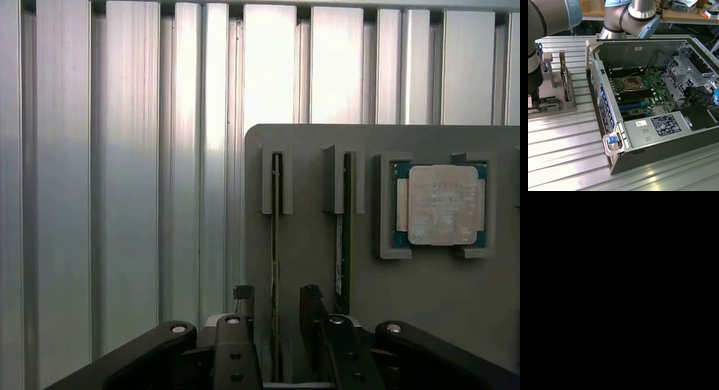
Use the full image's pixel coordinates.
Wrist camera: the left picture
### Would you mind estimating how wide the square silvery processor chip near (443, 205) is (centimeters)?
Approximately 3.9 centimeters.

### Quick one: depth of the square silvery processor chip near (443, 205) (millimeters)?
Approximately 171 millimeters.

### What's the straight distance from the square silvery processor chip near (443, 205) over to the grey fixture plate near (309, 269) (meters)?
Approximately 0.080 meters.

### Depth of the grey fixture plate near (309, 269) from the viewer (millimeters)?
Approximately 182 millimeters.

